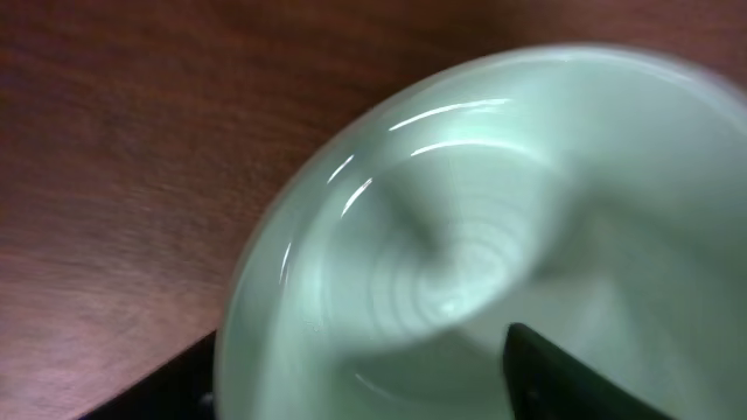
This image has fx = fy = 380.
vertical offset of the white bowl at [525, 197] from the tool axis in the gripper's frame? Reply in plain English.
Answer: Go 0.03 metres up.
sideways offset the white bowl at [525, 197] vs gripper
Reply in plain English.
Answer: It comes to 0.05 metres right.
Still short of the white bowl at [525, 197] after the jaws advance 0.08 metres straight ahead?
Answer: No.
